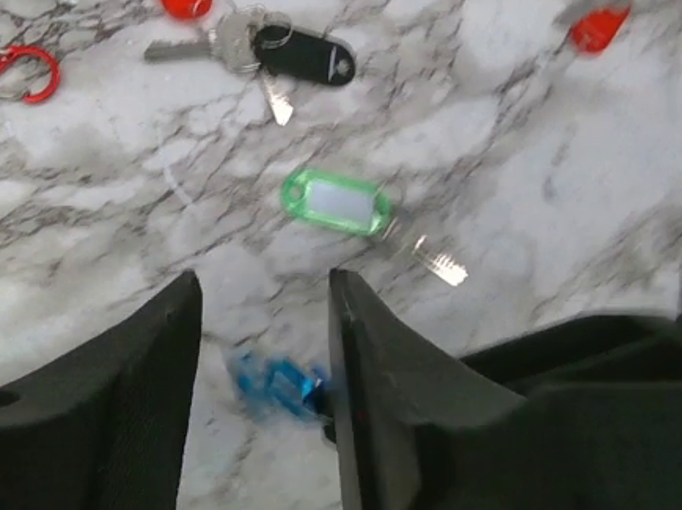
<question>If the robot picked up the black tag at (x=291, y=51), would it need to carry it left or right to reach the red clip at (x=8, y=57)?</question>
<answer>Left.</answer>
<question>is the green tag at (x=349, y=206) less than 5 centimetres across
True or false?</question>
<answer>True.</answer>
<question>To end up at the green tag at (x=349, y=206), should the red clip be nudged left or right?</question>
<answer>Right.</answer>
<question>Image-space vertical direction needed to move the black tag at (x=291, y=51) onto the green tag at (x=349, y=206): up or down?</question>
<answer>Down.</answer>
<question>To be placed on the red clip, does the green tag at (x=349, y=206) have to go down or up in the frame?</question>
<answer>Up.</answer>
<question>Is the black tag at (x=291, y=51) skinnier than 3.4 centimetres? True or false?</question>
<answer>True.</answer>
